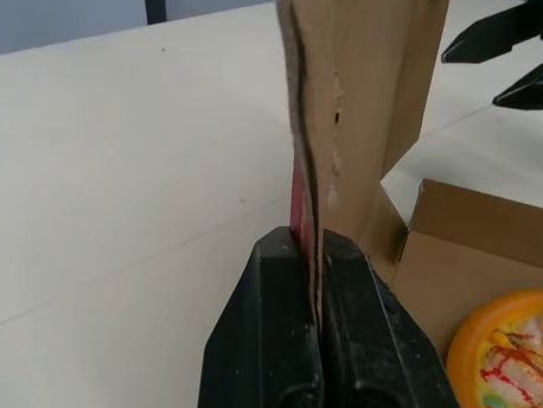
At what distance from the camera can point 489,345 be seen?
255mm

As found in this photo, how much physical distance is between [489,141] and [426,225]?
0.177 m

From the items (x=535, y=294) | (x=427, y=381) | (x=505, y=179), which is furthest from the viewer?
(x=505, y=179)

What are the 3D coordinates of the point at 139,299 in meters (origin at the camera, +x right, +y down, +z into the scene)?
(-0.084, 0.061, 0.298)

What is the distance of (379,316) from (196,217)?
300 millimetres

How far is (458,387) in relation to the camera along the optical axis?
0.774 feet

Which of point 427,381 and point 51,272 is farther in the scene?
point 51,272

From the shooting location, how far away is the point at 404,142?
0.847 ft

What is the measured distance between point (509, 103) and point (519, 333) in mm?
129

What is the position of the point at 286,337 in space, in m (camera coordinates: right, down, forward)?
(0.002, 0.018, 0.062)

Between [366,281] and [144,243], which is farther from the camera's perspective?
[144,243]

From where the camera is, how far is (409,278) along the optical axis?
0.301 metres

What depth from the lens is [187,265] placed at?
0.322m

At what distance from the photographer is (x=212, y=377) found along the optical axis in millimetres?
62

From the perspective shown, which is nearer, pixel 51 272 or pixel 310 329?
pixel 310 329

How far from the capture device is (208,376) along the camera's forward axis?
0.205 ft

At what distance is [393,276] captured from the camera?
299mm

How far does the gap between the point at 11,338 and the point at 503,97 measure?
12.49 inches

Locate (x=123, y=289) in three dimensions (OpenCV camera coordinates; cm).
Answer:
(-9.5, 5.5, 30.2)

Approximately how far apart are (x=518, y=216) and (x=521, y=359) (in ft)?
0.314

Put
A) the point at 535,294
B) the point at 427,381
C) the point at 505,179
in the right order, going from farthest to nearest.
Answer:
1. the point at 505,179
2. the point at 535,294
3. the point at 427,381

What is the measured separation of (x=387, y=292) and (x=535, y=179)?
0.399 meters

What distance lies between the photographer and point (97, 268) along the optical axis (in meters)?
0.316
